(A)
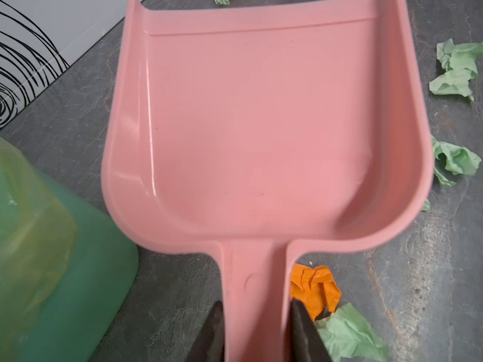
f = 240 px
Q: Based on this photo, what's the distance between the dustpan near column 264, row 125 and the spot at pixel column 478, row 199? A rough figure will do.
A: 29 centimetres.
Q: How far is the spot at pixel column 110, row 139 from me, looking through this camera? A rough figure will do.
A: 11 centimetres.
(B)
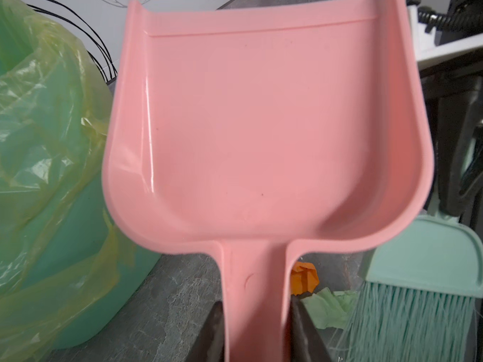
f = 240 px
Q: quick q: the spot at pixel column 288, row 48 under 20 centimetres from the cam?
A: Yes.
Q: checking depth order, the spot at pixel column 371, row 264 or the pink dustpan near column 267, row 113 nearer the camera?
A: The pink dustpan near column 267, row 113.
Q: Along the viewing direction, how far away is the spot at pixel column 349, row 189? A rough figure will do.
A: 12 centimetres.
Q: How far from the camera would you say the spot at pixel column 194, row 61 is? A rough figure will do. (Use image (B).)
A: 13 centimetres.
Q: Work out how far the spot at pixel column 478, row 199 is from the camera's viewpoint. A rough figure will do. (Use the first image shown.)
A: 25 centimetres.
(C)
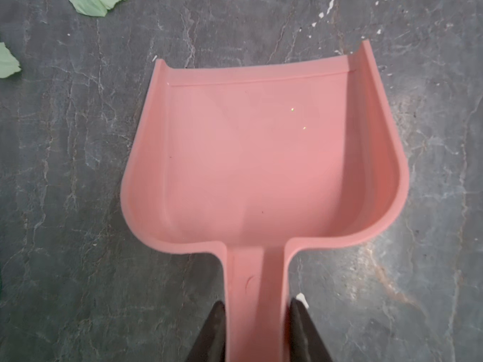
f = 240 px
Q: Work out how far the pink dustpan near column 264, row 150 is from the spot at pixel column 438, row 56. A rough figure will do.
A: 15 centimetres.
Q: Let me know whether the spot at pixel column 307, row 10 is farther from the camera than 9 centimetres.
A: Yes.
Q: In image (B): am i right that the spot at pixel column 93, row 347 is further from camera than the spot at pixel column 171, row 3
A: No.
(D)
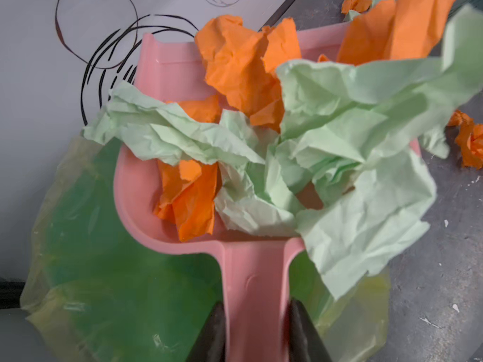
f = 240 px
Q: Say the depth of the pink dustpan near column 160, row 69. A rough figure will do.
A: 16 centimetres.
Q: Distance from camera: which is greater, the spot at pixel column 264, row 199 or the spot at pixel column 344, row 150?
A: The spot at pixel column 264, row 199.
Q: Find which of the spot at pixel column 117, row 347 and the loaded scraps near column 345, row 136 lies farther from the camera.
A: The spot at pixel column 117, row 347.
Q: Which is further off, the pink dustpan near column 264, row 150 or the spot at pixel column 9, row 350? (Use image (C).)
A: The spot at pixel column 9, row 350.
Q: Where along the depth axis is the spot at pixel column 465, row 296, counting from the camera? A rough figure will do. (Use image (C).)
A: 15 centimetres.
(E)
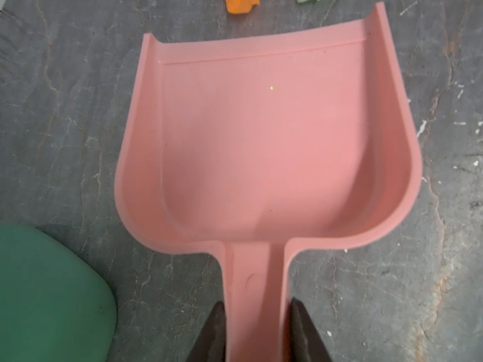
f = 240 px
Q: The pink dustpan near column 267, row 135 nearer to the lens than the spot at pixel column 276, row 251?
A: No.
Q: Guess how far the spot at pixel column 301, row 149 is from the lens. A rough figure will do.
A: 13 centimetres.
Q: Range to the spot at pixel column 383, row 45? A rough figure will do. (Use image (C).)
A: 17 centimetres.
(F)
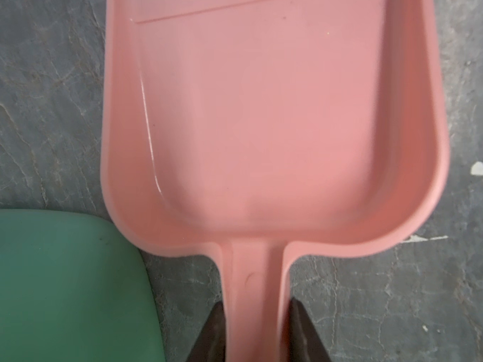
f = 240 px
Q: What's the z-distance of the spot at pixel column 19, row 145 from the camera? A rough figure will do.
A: 18 centimetres.
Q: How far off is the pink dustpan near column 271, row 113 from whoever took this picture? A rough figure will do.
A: 11 centimetres.
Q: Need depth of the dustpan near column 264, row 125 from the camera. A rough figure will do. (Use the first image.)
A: 13 centimetres.
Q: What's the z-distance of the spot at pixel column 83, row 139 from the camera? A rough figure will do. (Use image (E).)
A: 28 centimetres.
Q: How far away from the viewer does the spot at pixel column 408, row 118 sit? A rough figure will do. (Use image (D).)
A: 7 centimetres.
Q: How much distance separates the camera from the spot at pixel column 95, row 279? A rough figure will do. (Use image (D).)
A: 18 centimetres.
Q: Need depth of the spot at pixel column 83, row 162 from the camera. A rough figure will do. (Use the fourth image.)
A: 20 centimetres.
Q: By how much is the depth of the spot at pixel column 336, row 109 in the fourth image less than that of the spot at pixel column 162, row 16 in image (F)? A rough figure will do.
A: 3 centimetres.
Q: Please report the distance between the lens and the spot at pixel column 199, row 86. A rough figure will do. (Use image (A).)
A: 13 centimetres.
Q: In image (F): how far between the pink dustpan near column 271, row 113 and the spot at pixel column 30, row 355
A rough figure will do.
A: 14 centimetres.
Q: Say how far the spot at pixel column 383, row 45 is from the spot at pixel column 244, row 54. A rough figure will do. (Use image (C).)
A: 11 centimetres.
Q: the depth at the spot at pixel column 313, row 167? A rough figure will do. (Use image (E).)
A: 13 centimetres.
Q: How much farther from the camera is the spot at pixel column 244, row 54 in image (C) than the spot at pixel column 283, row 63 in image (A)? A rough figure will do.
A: 5 centimetres.
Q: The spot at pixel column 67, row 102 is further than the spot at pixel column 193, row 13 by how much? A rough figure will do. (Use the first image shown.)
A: 30 centimetres.
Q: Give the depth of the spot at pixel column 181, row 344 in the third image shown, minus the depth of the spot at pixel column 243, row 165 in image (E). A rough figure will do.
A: 3 centimetres.
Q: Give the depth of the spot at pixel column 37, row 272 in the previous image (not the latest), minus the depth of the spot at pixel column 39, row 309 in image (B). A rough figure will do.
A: 7 centimetres.
